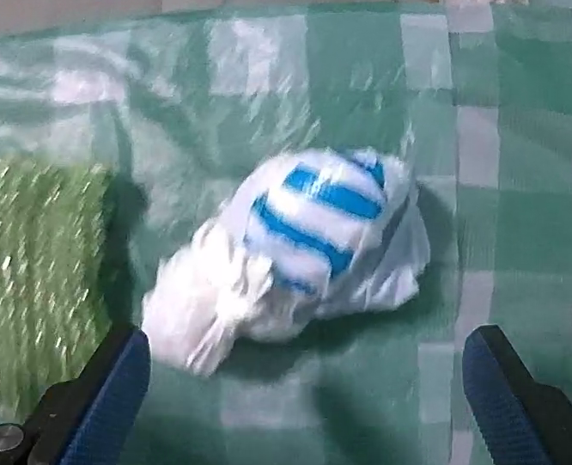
viewer distance to the spot at (x=191, y=162): 18.9 cm
viewer distance to the spot at (x=480, y=204): 17.6 cm
viewer distance to the spot at (x=544, y=128): 17.2 cm
viewer distance to the spot at (x=214, y=176): 18.8 cm
viewer distance to the spot at (x=198, y=253): 15.5 cm
viewer distance to the spot at (x=143, y=102): 19.2 cm
depth of the spot at (x=257, y=100): 18.6 cm
